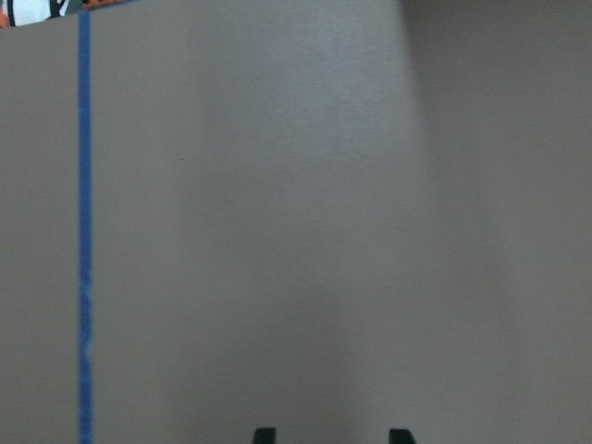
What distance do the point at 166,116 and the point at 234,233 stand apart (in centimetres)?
10.5

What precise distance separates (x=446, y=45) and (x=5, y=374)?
394 mm

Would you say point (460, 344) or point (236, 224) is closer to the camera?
point (460, 344)

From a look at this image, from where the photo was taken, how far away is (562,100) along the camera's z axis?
0.294 meters

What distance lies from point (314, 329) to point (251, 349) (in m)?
0.044

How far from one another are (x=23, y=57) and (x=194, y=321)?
256mm

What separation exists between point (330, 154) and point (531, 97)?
5.68 inches

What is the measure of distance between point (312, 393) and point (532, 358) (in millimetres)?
141

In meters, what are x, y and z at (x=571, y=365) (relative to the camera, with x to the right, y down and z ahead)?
(0.171, 0.091, 0.266)

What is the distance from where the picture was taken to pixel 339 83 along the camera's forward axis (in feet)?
1.026

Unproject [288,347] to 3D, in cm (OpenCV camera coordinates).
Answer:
(-0.6, 8.5, 28.6)

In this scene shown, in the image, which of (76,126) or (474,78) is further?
(76,126)

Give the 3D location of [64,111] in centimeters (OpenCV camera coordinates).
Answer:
(-18.1, -8.5, 33.3)

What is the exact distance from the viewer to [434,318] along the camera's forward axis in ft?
0.917

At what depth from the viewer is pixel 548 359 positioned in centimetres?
26.8

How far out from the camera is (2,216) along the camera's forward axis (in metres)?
0.324

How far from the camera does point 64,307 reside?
0.307 meters

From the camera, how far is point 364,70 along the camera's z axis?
0.312m

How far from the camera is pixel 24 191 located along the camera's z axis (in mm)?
325

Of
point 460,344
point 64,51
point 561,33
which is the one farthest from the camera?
point 64,51

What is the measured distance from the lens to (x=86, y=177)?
1.055ft

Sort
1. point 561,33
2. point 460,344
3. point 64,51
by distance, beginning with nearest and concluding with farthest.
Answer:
point 460,344
point 561,33
point 64,51
